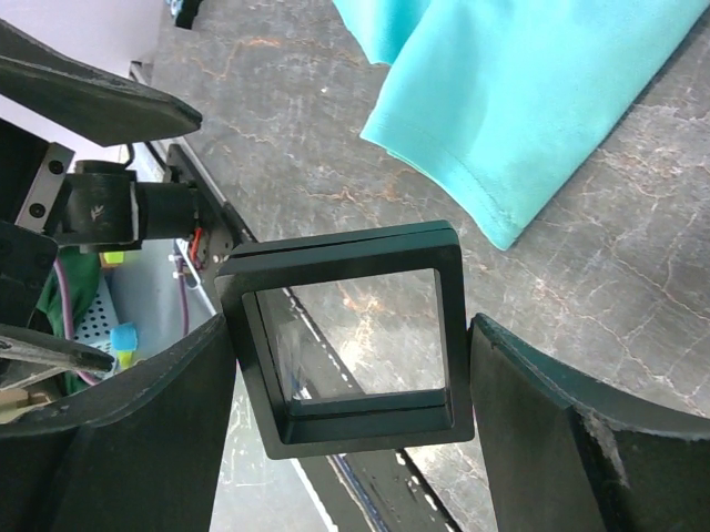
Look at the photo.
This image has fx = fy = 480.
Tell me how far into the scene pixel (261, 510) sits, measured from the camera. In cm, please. Somewhere near 49.4 cm.
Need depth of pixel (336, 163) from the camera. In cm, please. It's roughly 36.0 cm from the lens.
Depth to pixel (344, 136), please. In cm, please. Pixel (344, 136) sits about 35.2 cm away.
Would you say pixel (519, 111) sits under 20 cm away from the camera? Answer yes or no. no
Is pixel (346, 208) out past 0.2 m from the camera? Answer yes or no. yes
